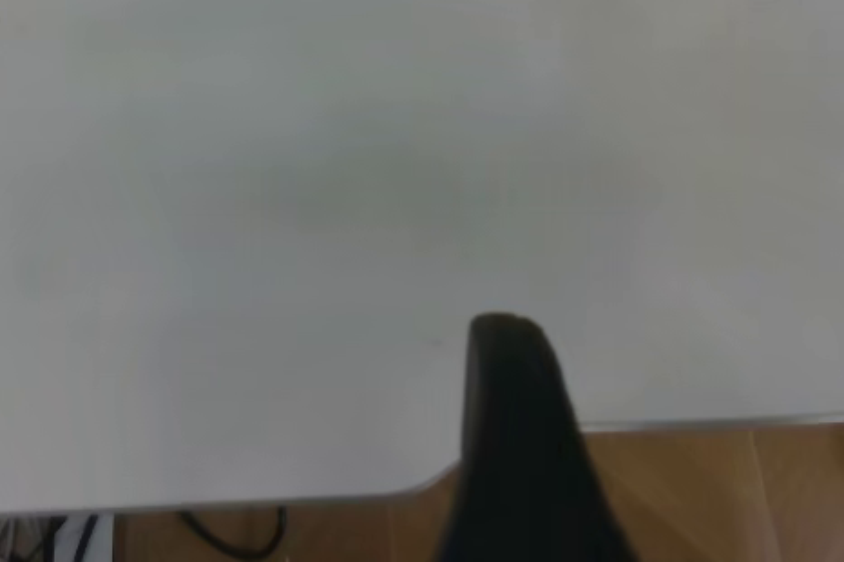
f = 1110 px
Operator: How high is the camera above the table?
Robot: Approx. 47.1 cm
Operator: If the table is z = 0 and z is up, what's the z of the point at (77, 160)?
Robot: Approx. 0.0 cm
